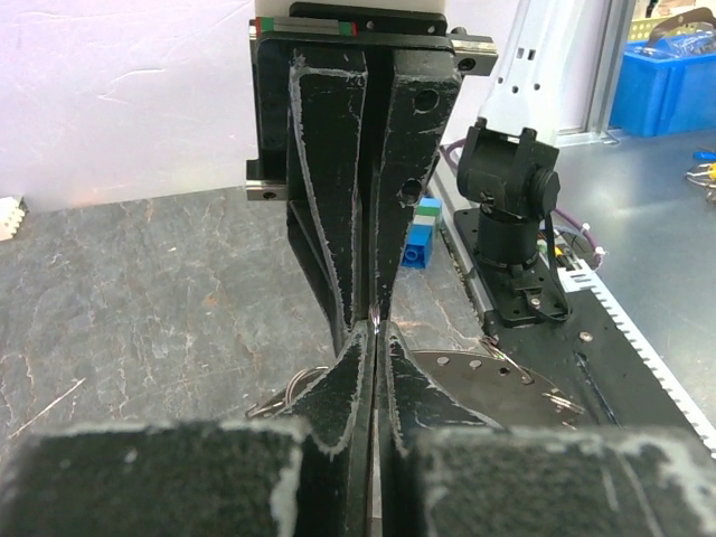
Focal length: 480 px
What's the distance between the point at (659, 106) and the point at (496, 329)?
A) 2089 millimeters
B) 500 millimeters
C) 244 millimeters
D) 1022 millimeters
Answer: B
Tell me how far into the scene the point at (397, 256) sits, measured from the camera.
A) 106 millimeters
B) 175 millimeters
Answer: B
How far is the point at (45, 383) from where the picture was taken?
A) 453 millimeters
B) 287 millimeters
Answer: A
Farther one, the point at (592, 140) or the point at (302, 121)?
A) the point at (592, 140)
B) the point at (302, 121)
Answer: A
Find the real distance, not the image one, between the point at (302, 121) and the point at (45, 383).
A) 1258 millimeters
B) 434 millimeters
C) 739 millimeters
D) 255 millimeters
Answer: B
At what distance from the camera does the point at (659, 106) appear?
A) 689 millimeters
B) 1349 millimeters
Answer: A
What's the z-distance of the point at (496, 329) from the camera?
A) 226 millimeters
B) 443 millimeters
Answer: B
